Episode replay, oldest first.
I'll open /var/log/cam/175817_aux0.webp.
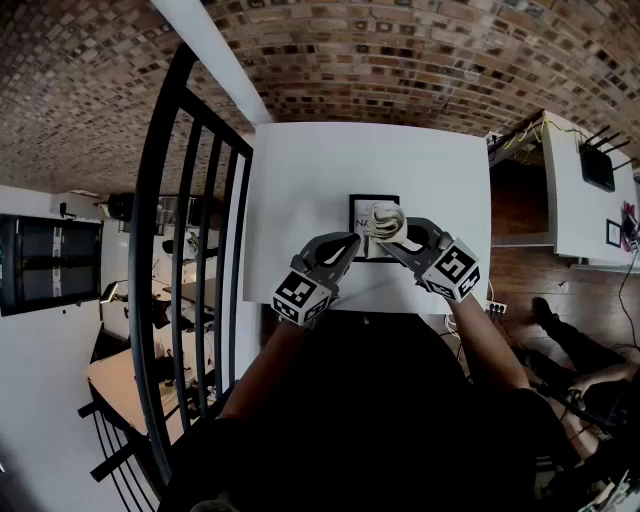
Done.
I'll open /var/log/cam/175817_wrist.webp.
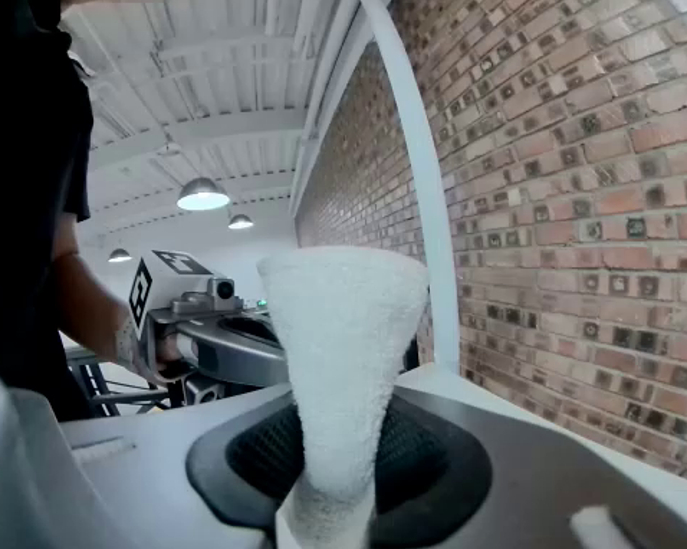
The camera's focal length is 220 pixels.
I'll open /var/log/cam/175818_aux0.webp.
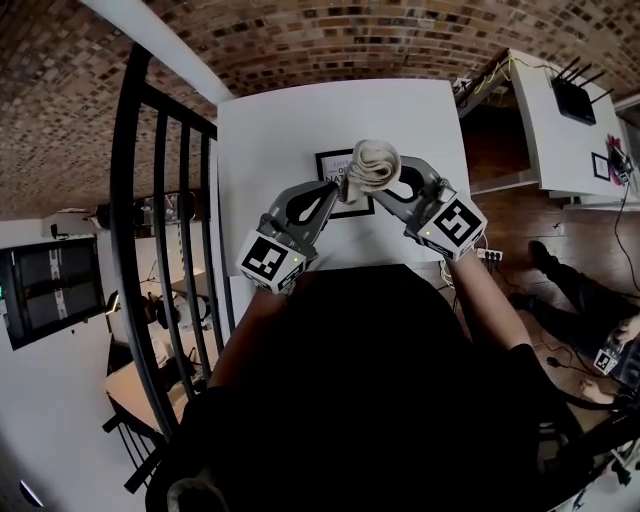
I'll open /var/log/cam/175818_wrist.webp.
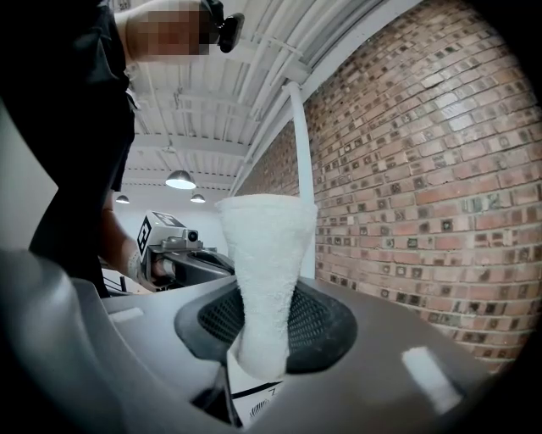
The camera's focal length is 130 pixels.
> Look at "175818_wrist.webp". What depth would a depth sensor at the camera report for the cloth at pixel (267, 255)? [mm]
about 71 mm
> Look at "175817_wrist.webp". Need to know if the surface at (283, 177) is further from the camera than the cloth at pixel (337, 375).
yes
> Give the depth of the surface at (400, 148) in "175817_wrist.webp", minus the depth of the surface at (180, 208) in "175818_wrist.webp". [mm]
-2784 mm
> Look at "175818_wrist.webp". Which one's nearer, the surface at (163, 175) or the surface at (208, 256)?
the surface at (208, 256)
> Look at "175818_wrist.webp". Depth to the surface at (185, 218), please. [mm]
about 3782 mm
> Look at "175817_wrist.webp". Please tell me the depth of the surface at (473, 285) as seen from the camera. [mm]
about 705 mm
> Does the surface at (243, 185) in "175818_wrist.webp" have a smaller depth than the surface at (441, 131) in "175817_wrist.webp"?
no
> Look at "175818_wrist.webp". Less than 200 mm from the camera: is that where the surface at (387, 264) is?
no
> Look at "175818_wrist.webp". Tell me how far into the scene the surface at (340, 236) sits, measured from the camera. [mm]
about 693 mm
